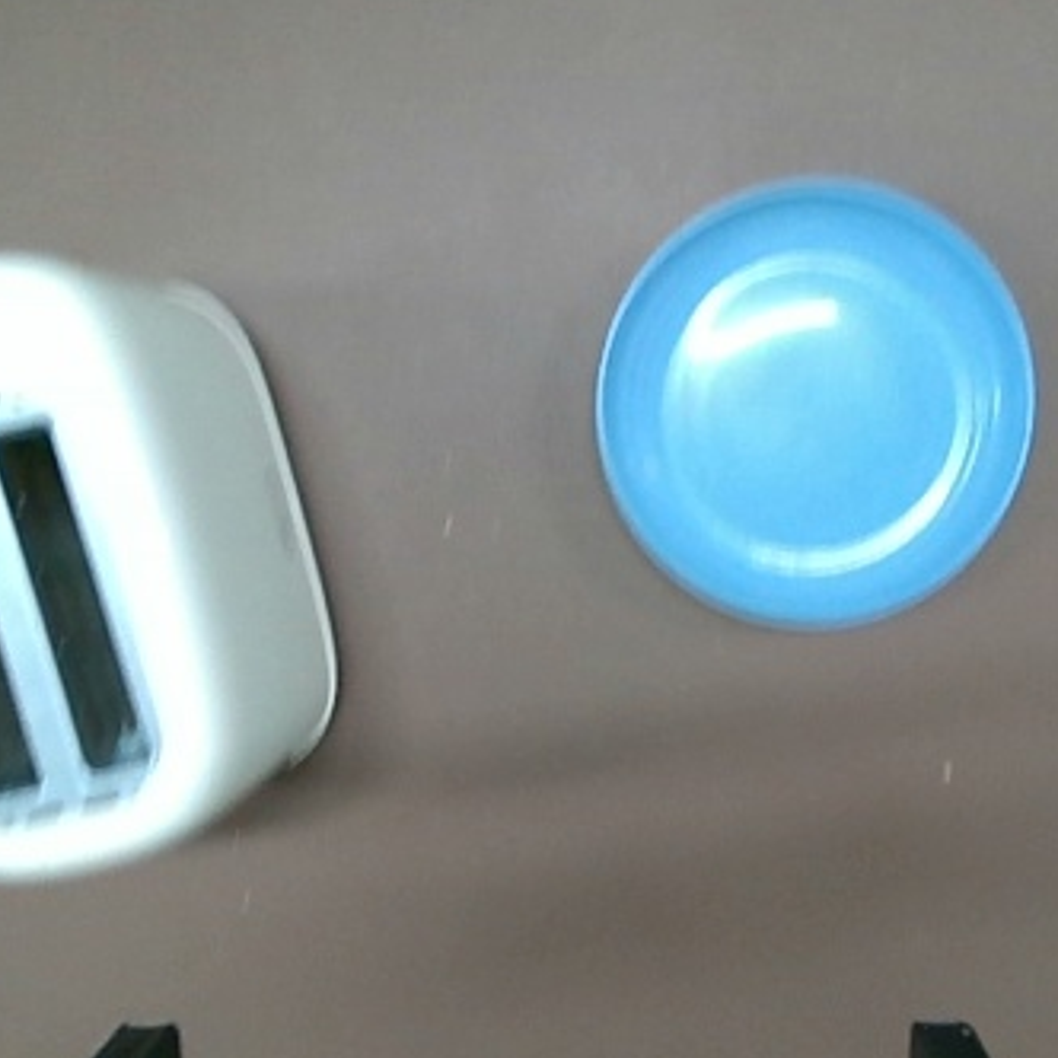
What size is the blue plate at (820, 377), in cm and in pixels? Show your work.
Actual span ≈ 20.1 cm
Edges: (815, 180), (815, 626)
Span in the image = 626 - 180 = 446 px
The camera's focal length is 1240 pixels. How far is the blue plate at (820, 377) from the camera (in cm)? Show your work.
Depth = focal length * actual span / span in the image = 1240 * 20.1 / 446 = 55.9 cm
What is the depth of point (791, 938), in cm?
61.1
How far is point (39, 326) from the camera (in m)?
0.424
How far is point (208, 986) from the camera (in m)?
0.619
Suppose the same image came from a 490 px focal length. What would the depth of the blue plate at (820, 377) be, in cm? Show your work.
Depth = focal length * actual span / span in the image = 490 * 20.1 / 446 = 22.1 cm
